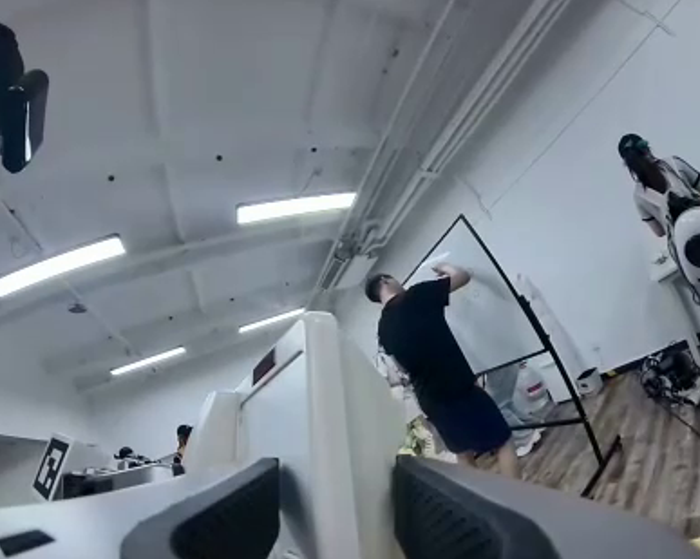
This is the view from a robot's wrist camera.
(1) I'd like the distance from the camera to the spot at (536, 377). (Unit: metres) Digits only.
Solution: 2.61
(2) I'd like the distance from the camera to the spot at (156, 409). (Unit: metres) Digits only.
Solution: 4.35
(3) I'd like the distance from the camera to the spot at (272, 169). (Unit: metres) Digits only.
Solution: 3.19
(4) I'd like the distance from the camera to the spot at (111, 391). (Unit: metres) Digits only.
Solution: 4.21
